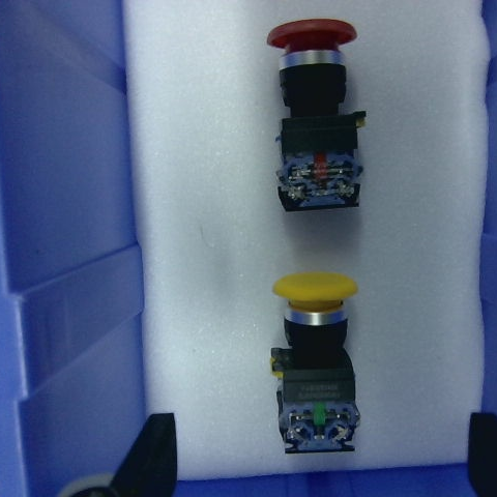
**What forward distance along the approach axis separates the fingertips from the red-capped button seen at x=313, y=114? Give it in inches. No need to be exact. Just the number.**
2

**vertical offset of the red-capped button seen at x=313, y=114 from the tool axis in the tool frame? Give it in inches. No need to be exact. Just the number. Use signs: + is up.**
4

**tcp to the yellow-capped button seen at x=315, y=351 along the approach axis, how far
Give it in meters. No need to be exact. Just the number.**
0.05

